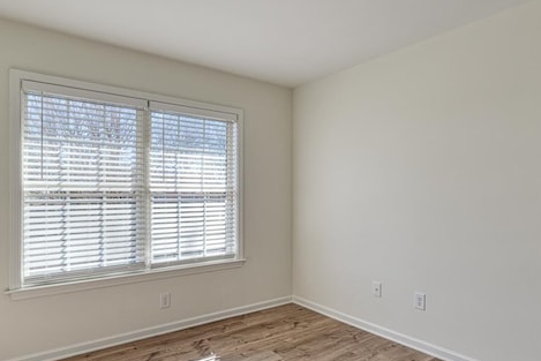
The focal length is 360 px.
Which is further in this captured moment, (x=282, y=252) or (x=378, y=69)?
(x=282, y=252)

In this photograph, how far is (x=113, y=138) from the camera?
9.68ft

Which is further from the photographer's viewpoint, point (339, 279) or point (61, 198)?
point (339, 279)

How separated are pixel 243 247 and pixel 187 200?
2.58 feet

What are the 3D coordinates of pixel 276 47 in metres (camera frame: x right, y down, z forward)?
(0.05, -1.10, 3.03)

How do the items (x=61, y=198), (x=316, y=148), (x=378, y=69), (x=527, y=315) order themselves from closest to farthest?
1. (x=527, y=315)
2. (x=61, y=198)
3. (x=378, y=69)
4. (x=316, y=148)

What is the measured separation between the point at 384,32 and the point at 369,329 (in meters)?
2.50

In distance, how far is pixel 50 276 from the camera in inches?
104

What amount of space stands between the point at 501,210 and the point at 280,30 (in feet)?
6.58

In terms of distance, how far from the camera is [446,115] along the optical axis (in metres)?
2.67

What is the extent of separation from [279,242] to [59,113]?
2.41 metres

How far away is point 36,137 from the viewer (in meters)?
2.64

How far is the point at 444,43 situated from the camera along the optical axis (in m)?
2.71

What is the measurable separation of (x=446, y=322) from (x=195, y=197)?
2.37 metres

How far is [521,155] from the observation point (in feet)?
7.43

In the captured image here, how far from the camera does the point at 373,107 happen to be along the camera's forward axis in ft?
10.6

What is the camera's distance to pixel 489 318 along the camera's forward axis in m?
2.37

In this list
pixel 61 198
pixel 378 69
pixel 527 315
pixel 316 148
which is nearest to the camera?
pixel 527 315

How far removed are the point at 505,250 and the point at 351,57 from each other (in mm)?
1997

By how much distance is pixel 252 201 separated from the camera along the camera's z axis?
374 centimetres

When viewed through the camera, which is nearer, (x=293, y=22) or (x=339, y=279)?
(x=293, y=22)

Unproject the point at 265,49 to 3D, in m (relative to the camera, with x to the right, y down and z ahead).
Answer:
(-0.04, -1.10, 3.05)

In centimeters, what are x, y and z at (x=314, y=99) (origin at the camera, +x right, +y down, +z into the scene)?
(47, -86, 386)
